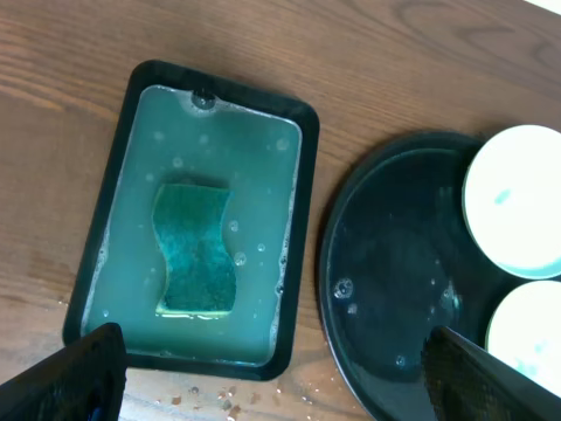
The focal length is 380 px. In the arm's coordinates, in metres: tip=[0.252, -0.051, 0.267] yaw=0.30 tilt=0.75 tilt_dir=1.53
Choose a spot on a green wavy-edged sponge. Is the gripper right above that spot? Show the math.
Green wavy-edged sponge: at (194, 248)
Going straight down, the gripper lands at: (185, 314)
Error right in the image ≈ 0.004 m
Error up in the image ≈ 0.057 m
Image right, in the arm's axes = (cos(yaw), sin(yaw)) = (cos(0.30), sin(0.30)) = (0.955, 0.296)
Image up, in the arm's axes = (-sin(yaw), cos(yaw)) = (-0.296, 0.955)
Move = error right × image right + error up × image up = 0.004 × (0.955, 0.296) + 0.057 × (-0.296, 0.955) = (-0.013, 0.056) m
Goal = tip + move = (0.252, -0.051) + (-0.013, 0.056) = (0.239, 0.005) m
Distance to move = √((-0.013)² + 0.056²) = 0.057 m
Lined up (within 0.02 m)? 0.057 ≥ 0.02, so no
